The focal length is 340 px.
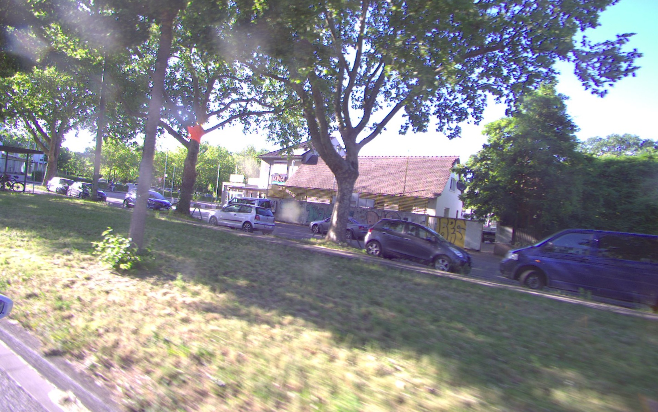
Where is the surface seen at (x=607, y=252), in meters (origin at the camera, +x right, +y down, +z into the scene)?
(7.07, 0.91, 8.64)

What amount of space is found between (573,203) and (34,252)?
66.5ft

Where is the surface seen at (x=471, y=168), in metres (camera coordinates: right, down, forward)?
(9.22, -2.90, 22.05)

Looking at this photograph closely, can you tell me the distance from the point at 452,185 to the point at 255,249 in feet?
74.1

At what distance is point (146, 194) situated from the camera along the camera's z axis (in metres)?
5.58

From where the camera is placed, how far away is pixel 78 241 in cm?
754

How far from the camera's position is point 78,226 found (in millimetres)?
10065

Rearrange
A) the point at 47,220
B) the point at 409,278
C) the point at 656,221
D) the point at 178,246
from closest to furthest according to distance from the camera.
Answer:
the point at 409,278, the point at 178,246, the point at 47,220, the point at 656,221

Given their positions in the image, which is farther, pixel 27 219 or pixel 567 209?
pixel 567 209

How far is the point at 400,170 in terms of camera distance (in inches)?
1149

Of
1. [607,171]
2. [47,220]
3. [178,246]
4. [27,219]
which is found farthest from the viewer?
[607,171]

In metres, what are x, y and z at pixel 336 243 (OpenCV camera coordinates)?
(0.25, 1.08, 13.39)

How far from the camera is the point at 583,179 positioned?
18865 millimetres

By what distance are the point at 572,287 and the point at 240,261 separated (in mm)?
8619

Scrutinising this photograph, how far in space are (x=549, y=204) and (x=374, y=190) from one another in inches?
528

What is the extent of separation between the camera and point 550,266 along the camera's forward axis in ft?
30.4

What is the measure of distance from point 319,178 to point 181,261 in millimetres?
26649

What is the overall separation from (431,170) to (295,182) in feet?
43.6

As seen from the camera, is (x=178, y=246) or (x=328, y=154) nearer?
(x=178, y=246)

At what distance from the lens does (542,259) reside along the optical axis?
9412 millimetres

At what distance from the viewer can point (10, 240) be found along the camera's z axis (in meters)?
6.78

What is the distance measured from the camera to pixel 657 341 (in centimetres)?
466
